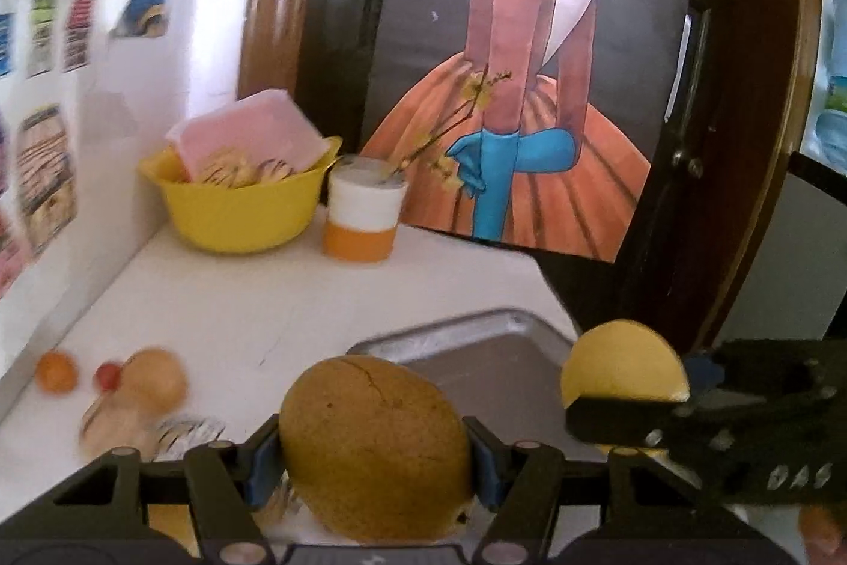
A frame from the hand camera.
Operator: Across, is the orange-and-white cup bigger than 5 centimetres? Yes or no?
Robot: yes
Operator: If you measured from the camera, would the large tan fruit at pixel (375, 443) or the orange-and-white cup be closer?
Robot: the large tan fruit
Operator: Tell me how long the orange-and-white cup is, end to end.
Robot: 11.4 centimetres
